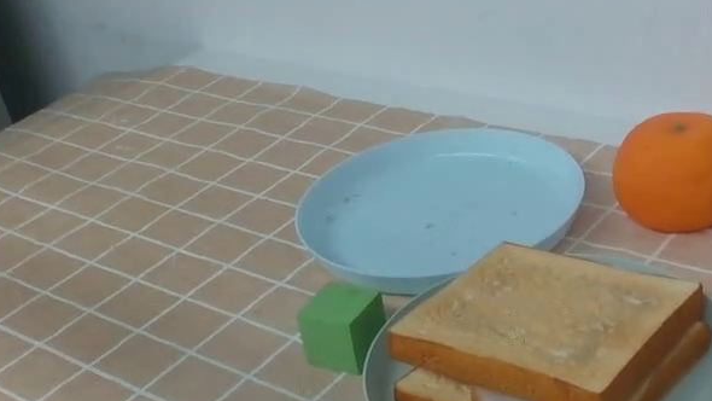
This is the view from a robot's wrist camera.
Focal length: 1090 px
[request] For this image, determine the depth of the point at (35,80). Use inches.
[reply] 53.2
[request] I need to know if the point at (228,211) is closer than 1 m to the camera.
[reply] Yes
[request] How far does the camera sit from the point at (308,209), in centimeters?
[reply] 73.1
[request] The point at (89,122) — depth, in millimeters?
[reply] 980
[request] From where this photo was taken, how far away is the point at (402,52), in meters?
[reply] 0.911
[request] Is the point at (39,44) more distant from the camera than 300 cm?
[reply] No
